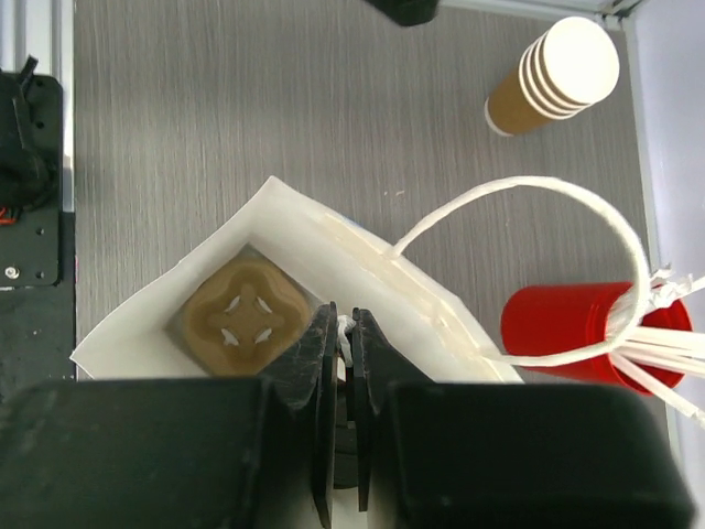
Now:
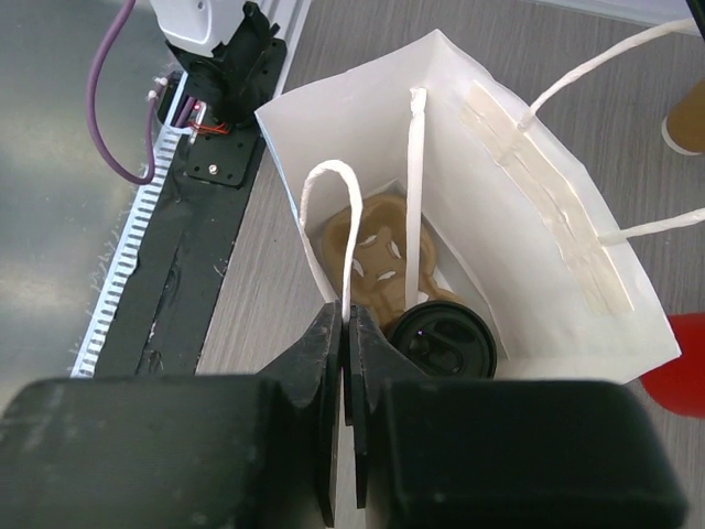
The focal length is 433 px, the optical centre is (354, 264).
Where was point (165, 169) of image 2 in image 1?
out of view
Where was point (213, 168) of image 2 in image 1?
[11, 270]
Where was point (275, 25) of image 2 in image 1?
[35, 61]
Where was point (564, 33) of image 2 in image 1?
[380, 23]
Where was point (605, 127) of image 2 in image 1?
[437, 120]
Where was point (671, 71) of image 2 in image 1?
[481, 52]
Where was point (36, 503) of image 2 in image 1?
on the gripper
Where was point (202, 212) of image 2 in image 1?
[15, 327]
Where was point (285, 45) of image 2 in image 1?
[59, 83]
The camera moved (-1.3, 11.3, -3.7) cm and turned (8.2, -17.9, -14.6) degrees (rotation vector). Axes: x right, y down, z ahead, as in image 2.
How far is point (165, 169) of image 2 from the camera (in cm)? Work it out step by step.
In image 1: out of view, so can't triangulate
Estimated depth ~ 50.2 cm
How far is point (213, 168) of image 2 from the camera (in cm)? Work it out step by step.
In image 1: (11, 270)
Lens distortion: small
With the camera's turn undone = (11, 270) rotated by (-8.2, 17.9, 14.6) degrees = (192, 269)
Parallax in y = 269 - 168 = 101 px
Pixels from centre = 269 - 264 = 5 px
Depth = (focal length * move down - pixels from centre * move ahead) / parallax = (433 * 11.3 - 5 * (-3.7)) / 101 = (4892.9 - (-18.5)) / 101 = 4911.4 / 101 = 48.6 cm
